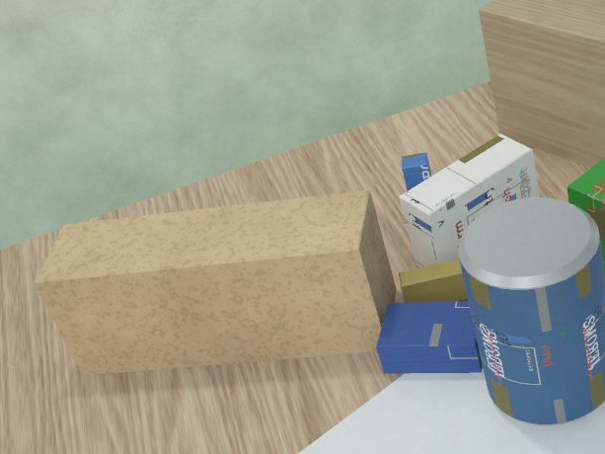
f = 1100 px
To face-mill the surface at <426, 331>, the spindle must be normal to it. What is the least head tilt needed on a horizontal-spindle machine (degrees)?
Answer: 90
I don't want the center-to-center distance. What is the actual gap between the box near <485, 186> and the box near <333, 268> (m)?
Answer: 0.024
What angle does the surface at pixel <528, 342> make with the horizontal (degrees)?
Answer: 90
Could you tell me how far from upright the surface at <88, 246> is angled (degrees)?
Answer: 90
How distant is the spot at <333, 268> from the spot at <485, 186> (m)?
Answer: 0.125
